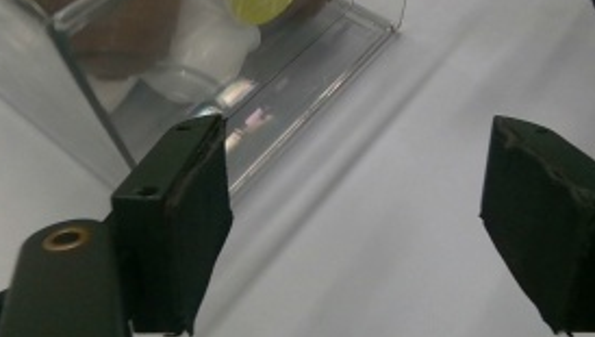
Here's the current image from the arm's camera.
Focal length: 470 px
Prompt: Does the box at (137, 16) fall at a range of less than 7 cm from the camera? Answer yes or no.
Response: No

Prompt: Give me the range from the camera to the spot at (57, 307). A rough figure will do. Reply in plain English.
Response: The camera is 6 cm from the spot at (57, 307).

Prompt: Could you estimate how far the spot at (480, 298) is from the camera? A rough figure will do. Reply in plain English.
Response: Somewhere near 17 cm.

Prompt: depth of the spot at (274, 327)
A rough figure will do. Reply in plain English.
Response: Depth: 17 cm.

